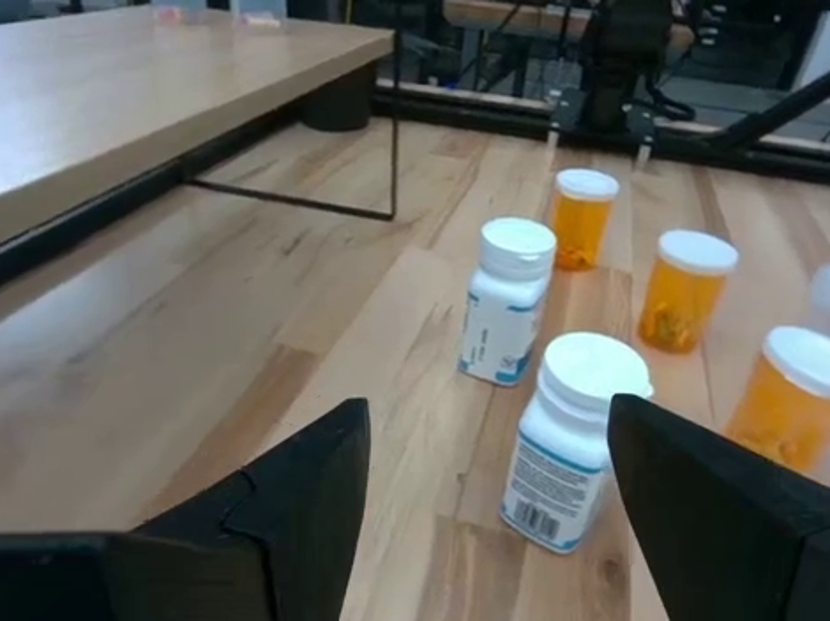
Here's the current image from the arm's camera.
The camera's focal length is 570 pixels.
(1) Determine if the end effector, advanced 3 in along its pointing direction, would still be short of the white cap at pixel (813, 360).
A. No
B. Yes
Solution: B
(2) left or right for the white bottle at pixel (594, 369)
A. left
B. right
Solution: B
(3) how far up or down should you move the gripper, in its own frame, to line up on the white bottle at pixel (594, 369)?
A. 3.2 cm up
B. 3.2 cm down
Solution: B
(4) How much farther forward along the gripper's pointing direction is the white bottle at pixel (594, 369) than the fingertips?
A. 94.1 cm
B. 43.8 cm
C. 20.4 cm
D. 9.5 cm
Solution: D
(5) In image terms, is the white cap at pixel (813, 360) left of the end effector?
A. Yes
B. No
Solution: B
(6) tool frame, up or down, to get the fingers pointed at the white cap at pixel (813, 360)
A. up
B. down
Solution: B
